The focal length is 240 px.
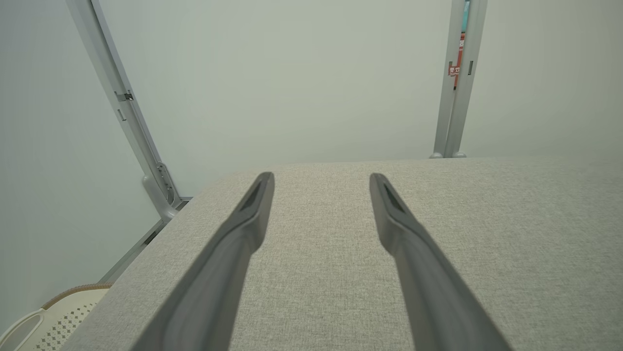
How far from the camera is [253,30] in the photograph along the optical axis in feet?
2.098

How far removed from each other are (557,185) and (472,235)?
0.184 meters

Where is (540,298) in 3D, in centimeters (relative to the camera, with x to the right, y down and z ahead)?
(19.4, 11.1, 19.1)

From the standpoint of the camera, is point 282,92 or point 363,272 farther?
point 282,92

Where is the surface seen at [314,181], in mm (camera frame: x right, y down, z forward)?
(5, 24, 408)

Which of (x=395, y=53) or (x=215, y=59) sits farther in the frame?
(x=215, y=59)

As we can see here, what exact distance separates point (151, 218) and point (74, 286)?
280mm

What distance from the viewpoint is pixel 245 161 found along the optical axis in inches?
33.24

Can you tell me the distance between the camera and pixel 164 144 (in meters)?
0.855

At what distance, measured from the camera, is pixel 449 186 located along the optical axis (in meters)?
0.343

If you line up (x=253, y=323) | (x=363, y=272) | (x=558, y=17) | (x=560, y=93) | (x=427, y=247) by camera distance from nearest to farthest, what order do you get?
1. (x=427, y=247)
2. (x=253, y=323)
3. (x=363, y=272)
4. (x=558, y=17)
5. (x=560, y=93)

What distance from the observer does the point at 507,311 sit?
0.187 m

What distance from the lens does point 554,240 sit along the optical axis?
0.237 meters

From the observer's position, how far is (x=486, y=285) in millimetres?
208

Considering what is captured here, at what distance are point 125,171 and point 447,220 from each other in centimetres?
84.5

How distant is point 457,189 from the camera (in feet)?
1.097

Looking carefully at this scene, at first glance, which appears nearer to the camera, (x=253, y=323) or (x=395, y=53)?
(x=253, y=323)

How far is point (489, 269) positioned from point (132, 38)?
96.8 centimetres

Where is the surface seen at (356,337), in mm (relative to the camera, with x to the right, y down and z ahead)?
(36, 137, 189)

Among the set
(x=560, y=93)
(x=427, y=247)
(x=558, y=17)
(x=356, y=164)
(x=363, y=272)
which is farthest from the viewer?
(x=560, y=93)

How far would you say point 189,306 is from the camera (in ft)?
0.181

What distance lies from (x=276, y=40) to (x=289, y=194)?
471mm

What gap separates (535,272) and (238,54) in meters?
0.748
